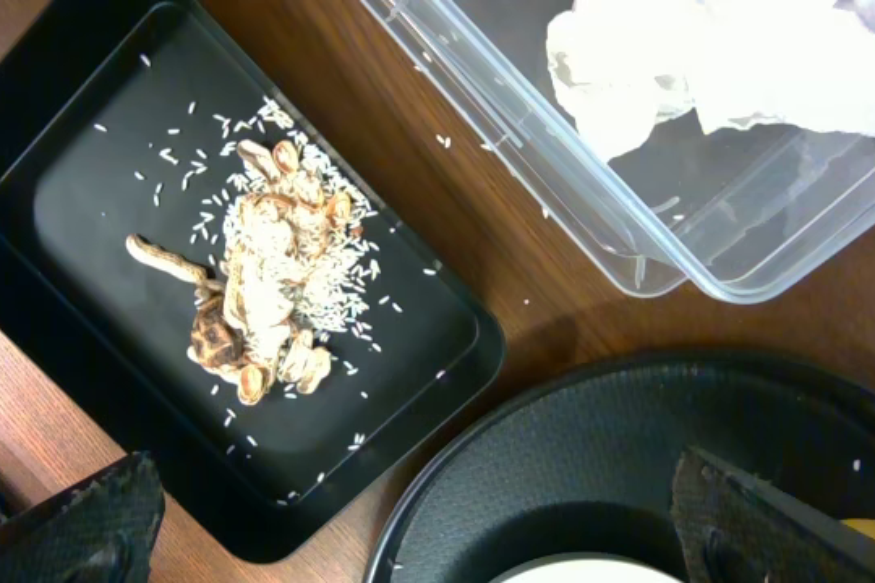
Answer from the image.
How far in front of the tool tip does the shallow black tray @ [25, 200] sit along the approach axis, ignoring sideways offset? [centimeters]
21
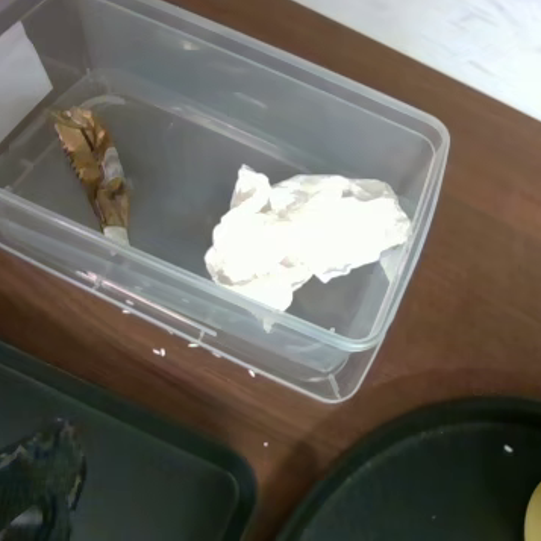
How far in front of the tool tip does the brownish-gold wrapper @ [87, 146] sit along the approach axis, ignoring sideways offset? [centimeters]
32
